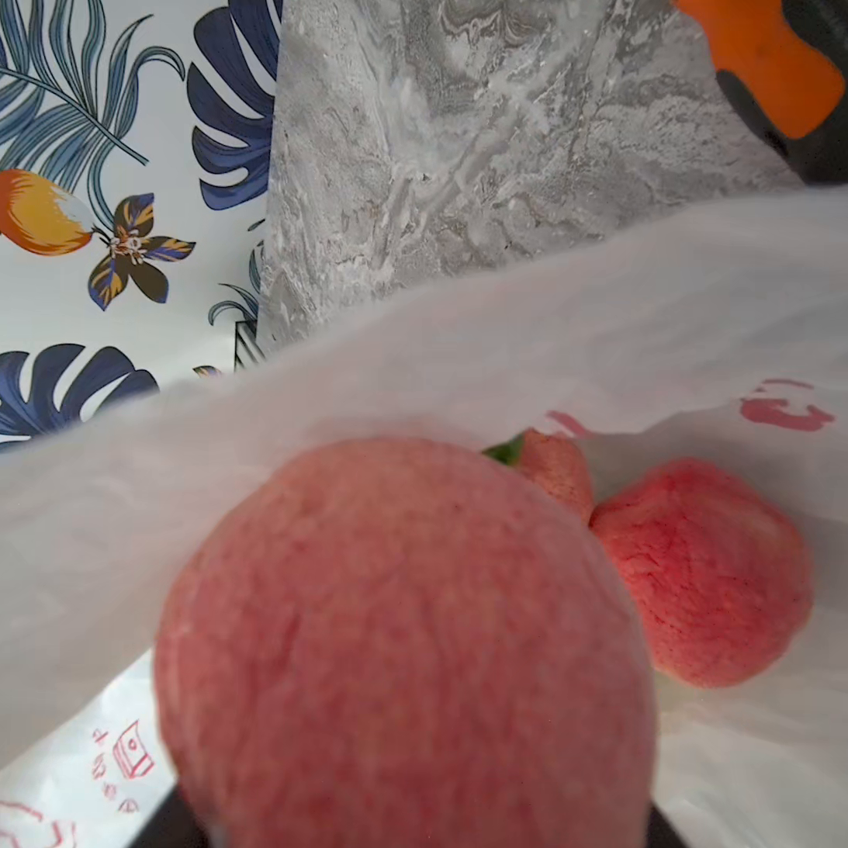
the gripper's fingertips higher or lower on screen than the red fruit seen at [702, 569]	lower
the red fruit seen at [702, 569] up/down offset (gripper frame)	2 centimeters down
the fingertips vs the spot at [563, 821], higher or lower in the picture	higher
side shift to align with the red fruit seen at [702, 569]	9 centimeters right
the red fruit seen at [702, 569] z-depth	16 centimeters
